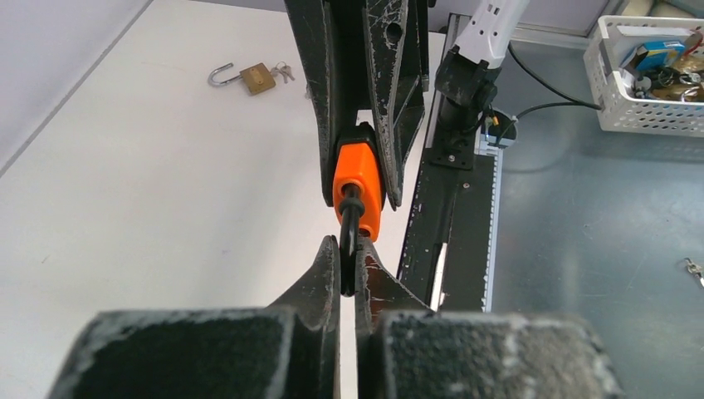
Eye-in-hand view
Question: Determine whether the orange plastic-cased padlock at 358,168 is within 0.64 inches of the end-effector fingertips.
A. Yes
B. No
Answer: B

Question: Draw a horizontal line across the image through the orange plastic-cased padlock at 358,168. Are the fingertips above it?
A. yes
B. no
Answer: B

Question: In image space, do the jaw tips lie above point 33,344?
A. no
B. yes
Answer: B

